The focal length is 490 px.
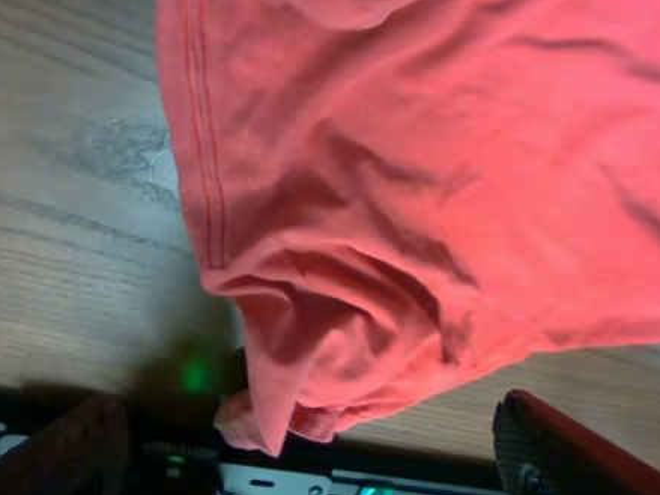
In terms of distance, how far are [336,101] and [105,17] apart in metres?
0.10

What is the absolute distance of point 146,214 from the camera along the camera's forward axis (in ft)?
0.79

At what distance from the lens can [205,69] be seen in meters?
0.21

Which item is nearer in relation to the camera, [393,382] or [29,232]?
[29,232]

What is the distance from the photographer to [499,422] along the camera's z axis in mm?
96

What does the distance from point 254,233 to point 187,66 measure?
80 millimetres

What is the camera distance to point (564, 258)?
0.28 meters

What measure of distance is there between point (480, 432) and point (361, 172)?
216mm

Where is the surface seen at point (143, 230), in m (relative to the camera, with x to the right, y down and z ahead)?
(-0.095, -0.008, 0.246)

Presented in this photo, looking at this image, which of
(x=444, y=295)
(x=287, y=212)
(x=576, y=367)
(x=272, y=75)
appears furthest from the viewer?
(x=576, y=367)

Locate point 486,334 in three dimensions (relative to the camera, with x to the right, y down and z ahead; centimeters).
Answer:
(9.4, 5.3, 29.8)

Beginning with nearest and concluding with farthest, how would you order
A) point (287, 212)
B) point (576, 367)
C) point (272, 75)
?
point (272, 75)
point (287, 212)
point (576, 367)

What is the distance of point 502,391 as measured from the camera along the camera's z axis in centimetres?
32.6

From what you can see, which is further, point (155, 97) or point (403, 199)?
point (403, 199)

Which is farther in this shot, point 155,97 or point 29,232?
point 29,232

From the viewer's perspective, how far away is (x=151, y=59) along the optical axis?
0.677 feet

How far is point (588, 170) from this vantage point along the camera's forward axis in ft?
0.81

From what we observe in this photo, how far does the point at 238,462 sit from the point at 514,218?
21.6 cm

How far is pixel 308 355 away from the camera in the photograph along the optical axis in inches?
9.58

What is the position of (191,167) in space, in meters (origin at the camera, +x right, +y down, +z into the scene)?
(-0.064, -0.037, 0.225)

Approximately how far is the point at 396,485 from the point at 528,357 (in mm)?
125

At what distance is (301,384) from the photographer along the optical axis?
24.8 cm

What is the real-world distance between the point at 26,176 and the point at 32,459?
0.20 metres
